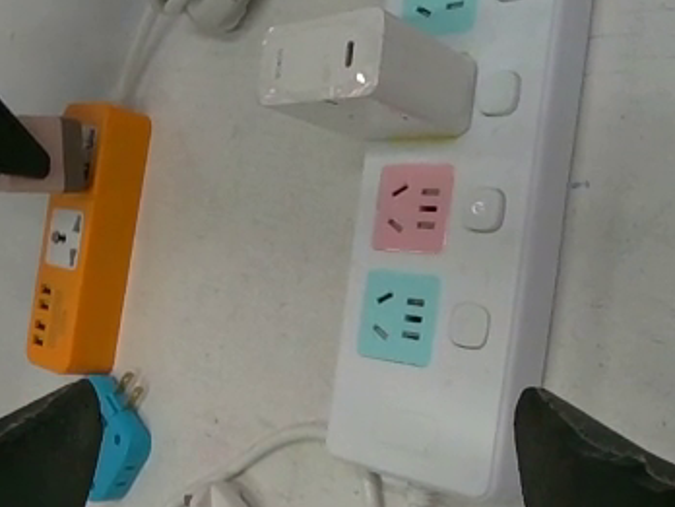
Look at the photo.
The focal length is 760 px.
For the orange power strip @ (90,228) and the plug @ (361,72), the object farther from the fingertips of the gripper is the orange power strip.
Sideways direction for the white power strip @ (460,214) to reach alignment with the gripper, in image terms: left.
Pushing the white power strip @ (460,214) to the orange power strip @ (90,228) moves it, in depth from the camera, farther
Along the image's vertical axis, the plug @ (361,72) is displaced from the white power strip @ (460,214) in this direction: up.
